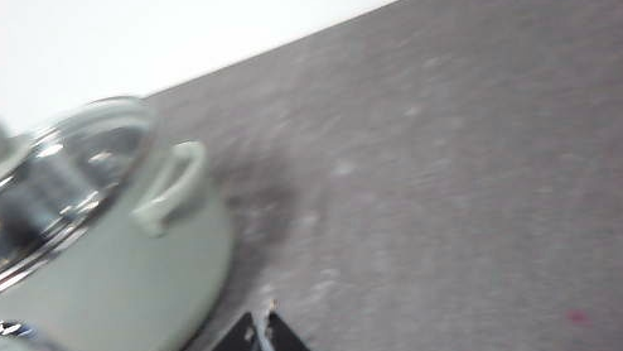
1. Determine the left-right offset of the pot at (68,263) from the fingertips. Answer in centimetres. Tell me briefly.
Roughly 11 cm left.
2. How far does the hand have to reach forward to get level with the pot? Answer in centimetres. Tell me briefly.
Something like 19 cm.
